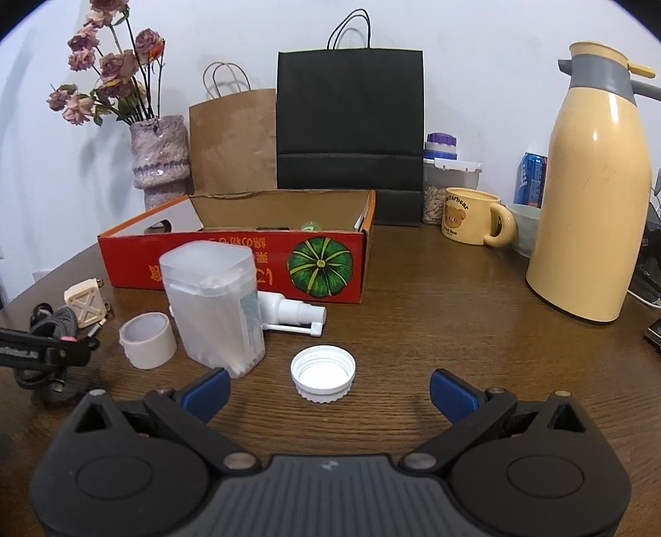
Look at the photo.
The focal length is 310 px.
Q: In terms of distance from the camera, does pixel [353, 78] exceed pixel [543, 168]? Return a boolean.
A: false
Q: Estimate depth: pixel [513, 186].
A: 575 mm
Q: How much more distant from the viewpoint is pixel [217, 208] than pixel [202, 320]?
A: 313 mm
Q: the depth at pixel [567, 253]?
A: 251 mm
Q: what is distance of pixel [312, 67] to the camera
A: 416 mm
